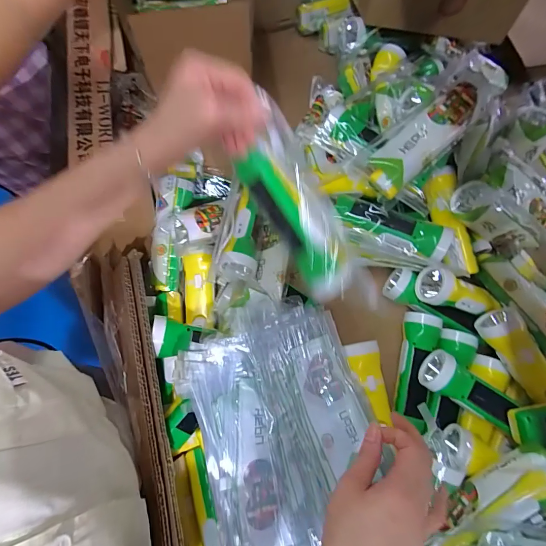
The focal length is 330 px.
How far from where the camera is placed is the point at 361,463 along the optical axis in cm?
28.9

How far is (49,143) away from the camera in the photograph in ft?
1.55

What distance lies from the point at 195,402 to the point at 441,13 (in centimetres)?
68.3

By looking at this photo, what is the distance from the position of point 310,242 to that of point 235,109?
142 millimetres

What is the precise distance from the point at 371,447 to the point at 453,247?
11.98 inches

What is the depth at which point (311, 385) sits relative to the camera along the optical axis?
0.42 meters

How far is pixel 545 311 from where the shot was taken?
0.42 metres

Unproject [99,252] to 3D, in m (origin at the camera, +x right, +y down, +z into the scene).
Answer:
(-0.235, -0.027, 0.445)

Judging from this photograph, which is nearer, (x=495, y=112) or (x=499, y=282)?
(x=495, y=112)

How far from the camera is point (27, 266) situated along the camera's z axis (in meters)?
0.28

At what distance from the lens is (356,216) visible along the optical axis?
478 mm

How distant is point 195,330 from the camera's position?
17.02 inches

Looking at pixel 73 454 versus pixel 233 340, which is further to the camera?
pixel 233 340

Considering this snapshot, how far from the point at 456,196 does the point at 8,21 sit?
521mm

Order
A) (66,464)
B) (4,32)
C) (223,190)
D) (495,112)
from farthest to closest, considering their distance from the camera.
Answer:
(223,190), (495,112), (4,32), (66,464)

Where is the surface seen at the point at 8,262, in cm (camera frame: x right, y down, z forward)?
(-22.2, -0.9, 27.6)

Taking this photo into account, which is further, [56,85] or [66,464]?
[56,85]

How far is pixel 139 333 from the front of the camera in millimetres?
385

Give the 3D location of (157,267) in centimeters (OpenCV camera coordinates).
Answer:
(-16.4, -0.8, 46.9)

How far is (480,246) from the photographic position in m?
0.48

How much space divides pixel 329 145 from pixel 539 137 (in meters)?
0.27

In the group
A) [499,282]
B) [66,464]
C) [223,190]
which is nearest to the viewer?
[66,464]

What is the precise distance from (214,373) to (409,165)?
1.151ft
